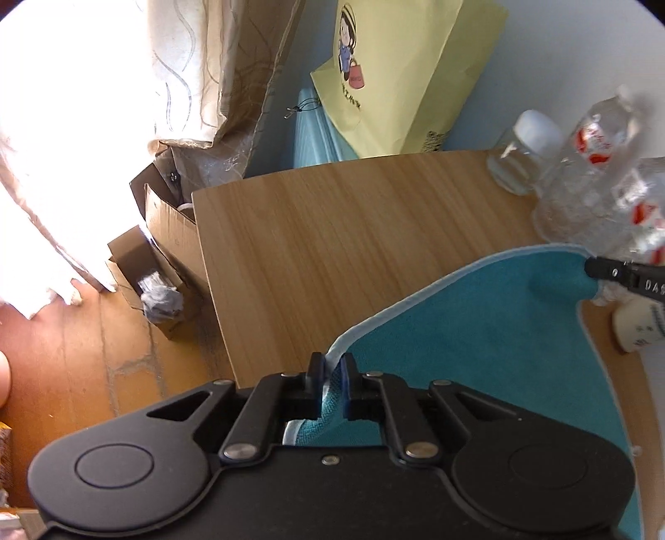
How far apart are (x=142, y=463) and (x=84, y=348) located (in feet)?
3.845

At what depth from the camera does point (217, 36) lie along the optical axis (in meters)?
0.445

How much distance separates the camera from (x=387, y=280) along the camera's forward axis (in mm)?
269

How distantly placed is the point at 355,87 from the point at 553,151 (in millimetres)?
289

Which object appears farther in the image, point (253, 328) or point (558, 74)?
point (558, 74)

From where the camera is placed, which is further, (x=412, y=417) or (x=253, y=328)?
(x=253, y=328)

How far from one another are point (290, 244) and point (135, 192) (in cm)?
69.4

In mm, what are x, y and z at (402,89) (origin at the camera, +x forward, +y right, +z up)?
(327, 86, 241)

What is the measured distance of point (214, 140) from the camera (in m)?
0.688

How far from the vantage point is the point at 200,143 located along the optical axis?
698 millimetres

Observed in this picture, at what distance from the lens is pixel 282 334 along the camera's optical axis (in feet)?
0.774

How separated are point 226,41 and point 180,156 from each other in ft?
1.282

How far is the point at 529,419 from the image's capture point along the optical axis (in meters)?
0.065

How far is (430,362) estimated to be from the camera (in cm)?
23.0

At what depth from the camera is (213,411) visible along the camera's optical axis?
77 millimetres

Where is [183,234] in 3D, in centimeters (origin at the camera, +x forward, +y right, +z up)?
(67.2, -35.2, 11.9)

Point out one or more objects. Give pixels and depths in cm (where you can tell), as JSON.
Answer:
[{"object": "white cup", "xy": [640, 324]}, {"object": "curtain", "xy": [83, 145]}, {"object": "yellow paper bag", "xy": [398, 74], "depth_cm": 31.6}, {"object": "wooden table", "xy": [352, 231], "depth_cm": 28.4}, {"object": "teal towel", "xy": [491, 332], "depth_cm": 25.3}]

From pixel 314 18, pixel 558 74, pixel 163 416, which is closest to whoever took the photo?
pixel 163 416
